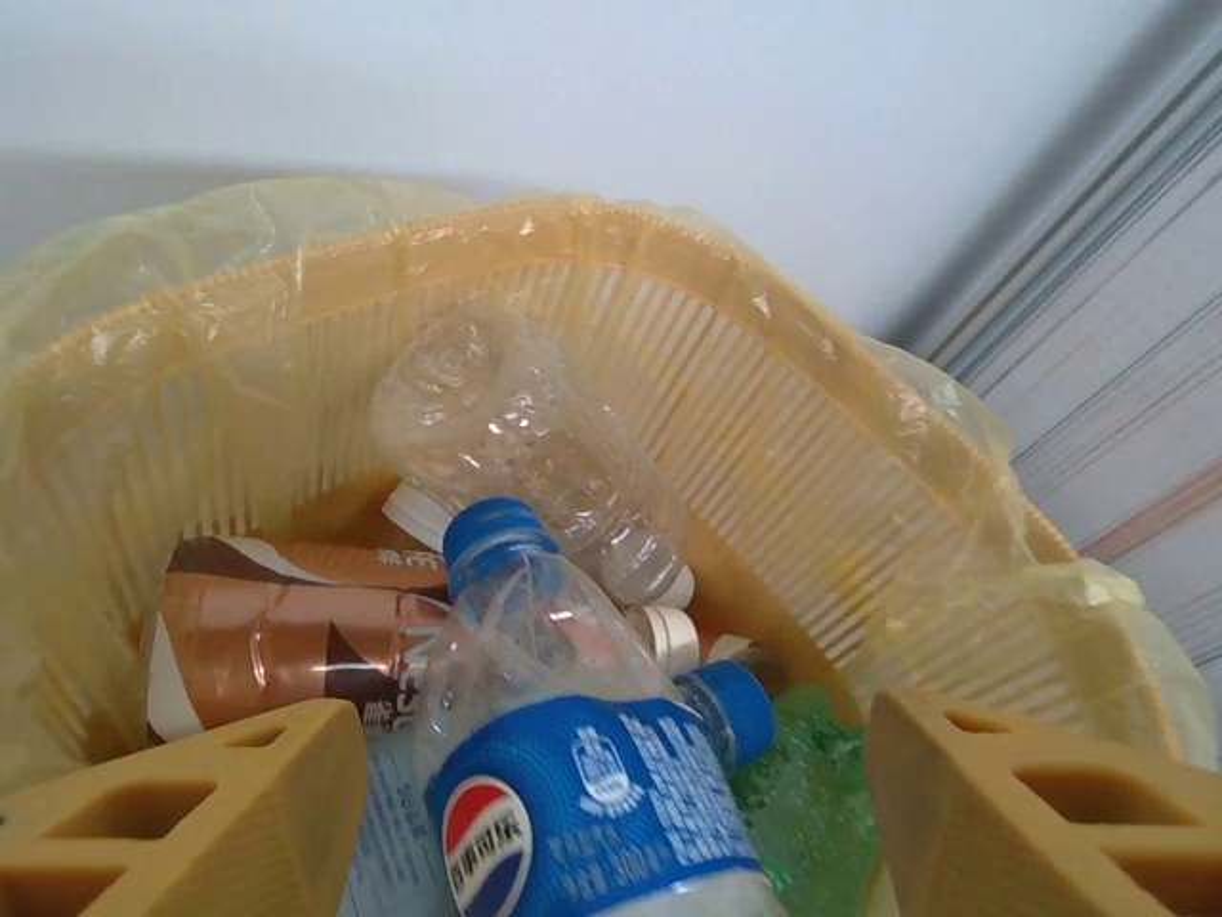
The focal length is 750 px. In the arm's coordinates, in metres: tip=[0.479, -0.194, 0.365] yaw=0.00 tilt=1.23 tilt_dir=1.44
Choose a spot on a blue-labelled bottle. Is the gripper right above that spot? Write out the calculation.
Blue-labelled bottle: at (592, 803)
Where the gripper would land: (496, 850)
Gap right in the image ≈ 0.015 m
Gap up in the image ≈ 0.007 m
Image right, in the arm's axes = (cos(yaw), sin(yaw)) = (cos(0.00), sin(0.00)) = (1.000, 0.000)
Image up, in the arm's axes = (-sin(yaw), cos(yaw)) = (0.000, 1.000)
Move = gap right * image right + gap up * image up = 0.015 * (1.000, 0.000) + 0.007 * (0.000, 1.000) = (0.015, 0.007) m
New position = tip + move = (0.479, -0.194) + (0.015, 0.007) = (0.494, -0.187) m
Length of the move = sqrt(0.015^2 + 0.007^2) = 0.017 m
Lined up (within 0.02 m)? 0.017 < 0.02, so yes
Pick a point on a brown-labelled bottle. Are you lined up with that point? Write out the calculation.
Brown-labelled bottle: at (287, 640)
Where the gripper would land: (496, 850)
Gap right in the image ≈ -0.051 m
Gap up in the image ≈ 0.056 m
Image right, in the arm's axes = (cos(yaw), sin(yaw)) = (cos(0.00), sin(0.00)) = (1.000, 0.000)
Image up, in the arm's axes = (-sin(yaw), cos(yaw)) = (0.000, 1.000)
Move = gap right * image right + gap up * image up = -0.051 * (1.000, 0.000) + 0.056 * (0.000, 1.000) = (-0.051, 0.056) m
New position = tip + move = (0.479, -0.194) + (-0.051, 0.056) = (0.428, -0.138) m
Length of the move = sqrt((-0.051)^2 + 0.056^2) = 0.076 m
Lined up (within 0.02 m)? 0.076 >= 0.02, so no
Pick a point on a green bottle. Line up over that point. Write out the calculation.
Green bottle: at (812, 803)
Where the gripper would land: (496, 850)
Gap right in the image ≈ 0.108 m
Gap up in the image ≈ 0.036 m
Image right, in the arm's axes = (cos(yaw), sin(yaw)) = (cos(0.00), sin(0.00)) = (1.000, 0.000)
Image up, in the arm's axes = (-sin(yaw), cos(yaw)) = (0.000, 1.000)
Move = gap right * image right + gap up * image up = 0.108 * (1.000, 0.000) + 0.036 * (0.000, 1.000) = (0.108, 0.036) m
New position = tip + move = (0.479, -0.194) + (0.108, 0.036) = (0.587, -0.158) m
Length of the move = sqrt(0.108^2 + 0.036^2) = 0.114 m
Lined up already (within 0.02 m)? 0.114 >= 0.02, so no
